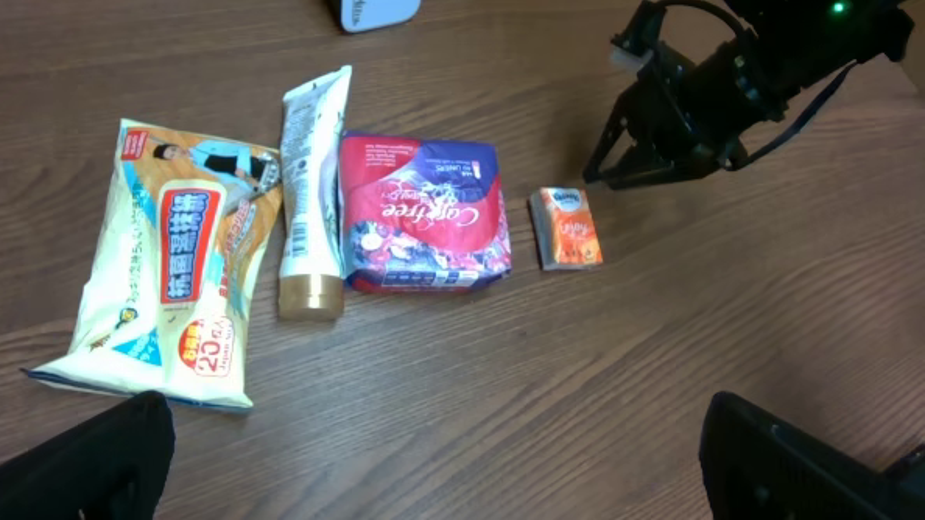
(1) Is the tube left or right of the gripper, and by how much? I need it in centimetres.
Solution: 8.3 centimeters to the left or so.
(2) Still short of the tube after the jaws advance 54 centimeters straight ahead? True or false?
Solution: False
